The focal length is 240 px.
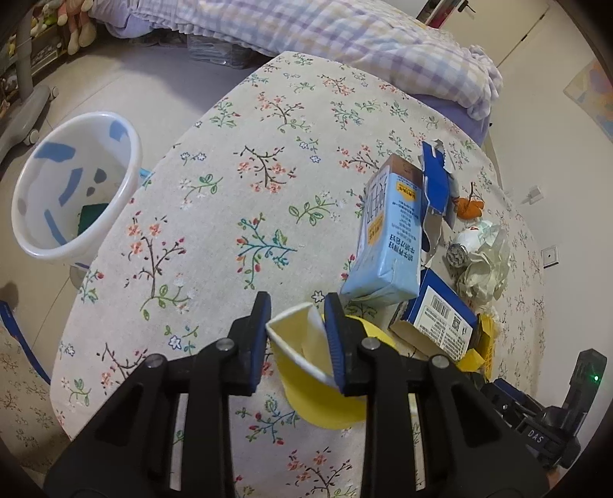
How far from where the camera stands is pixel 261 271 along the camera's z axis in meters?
0.162

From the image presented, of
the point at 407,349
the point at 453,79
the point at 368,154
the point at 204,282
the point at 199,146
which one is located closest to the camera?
the point at 204,282

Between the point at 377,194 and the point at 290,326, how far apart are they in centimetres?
12.2

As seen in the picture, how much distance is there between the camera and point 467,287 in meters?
0.177

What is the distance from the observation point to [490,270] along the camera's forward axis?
0.170 meters

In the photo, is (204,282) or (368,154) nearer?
(204,282)

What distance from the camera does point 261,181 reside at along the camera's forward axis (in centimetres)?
18.8

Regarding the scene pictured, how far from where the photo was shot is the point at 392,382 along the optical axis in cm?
5.7

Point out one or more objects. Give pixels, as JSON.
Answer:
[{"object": "white plastic bin", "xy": [76, 184]}, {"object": "crushed yellow paper cup", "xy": [317, 383]}]

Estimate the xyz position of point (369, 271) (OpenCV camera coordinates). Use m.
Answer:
(0.043, 0.018, 0.133)

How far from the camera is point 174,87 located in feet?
1.987

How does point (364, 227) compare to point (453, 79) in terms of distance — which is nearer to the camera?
point (364, 227)

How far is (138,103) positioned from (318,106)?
68.8cm

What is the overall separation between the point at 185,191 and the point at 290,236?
9.2 centimetres

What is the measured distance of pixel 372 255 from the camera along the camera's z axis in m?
0.143

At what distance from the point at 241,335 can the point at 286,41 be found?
53.1 centimetres

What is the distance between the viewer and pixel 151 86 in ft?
1.916

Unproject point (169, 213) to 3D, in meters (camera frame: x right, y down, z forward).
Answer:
(-0.098, -0.021, 0.161)
